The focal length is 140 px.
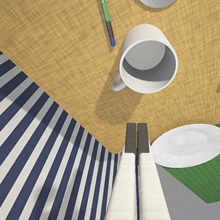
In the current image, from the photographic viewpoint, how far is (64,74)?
310 millimetres

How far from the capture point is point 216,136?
367 millimetres

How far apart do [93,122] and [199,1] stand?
337 mm

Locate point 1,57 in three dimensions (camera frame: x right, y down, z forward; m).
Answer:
(-0.425, -0.213, 0.670)

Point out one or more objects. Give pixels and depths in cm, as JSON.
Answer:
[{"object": "plate", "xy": [189, 145], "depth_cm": 42.1}, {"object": "mug", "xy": [146, 61], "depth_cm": 26.1}]

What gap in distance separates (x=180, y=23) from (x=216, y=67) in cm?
11.9

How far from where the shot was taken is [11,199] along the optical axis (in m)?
0.474

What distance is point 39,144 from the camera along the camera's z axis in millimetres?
609

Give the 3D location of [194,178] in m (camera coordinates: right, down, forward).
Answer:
(0.388, 0.312, 0.582)

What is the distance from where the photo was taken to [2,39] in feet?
0.916

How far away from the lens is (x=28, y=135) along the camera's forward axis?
595 mm

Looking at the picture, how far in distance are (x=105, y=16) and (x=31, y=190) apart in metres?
0.555

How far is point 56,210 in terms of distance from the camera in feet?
1.760

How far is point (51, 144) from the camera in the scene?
0.643 m
